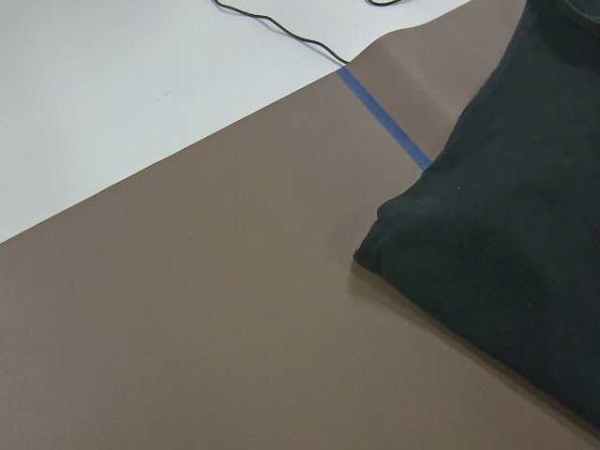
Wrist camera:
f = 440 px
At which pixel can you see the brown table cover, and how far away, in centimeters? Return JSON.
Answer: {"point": [187, 318], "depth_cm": 31.3}
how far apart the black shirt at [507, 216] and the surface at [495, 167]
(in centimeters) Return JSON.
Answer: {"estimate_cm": 4.6}
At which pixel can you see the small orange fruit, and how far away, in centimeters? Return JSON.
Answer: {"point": null, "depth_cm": null}
